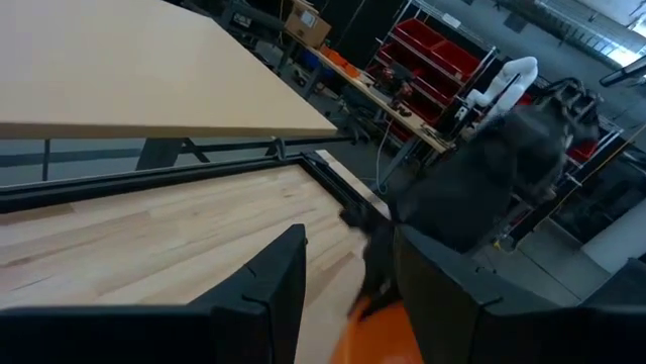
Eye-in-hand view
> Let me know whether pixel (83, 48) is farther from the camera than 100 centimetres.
no
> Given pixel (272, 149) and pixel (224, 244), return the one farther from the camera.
pixel (272, 149)
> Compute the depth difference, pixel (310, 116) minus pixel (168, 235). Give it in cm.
59.7
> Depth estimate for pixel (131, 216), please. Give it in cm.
42.7
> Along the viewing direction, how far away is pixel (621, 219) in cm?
416.9
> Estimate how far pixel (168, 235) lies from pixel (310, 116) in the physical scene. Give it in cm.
68.0
